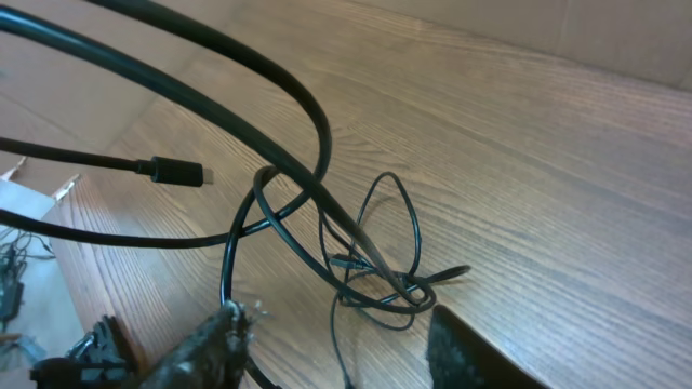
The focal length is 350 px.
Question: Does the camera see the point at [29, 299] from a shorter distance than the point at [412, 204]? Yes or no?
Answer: no

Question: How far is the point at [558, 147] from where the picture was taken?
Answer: 17.4in

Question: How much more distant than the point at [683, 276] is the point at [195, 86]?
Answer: 18.5in

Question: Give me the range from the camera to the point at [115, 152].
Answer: 32.0in

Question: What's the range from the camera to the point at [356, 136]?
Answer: 22.5in

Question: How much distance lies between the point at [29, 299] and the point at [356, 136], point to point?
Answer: 79.3in

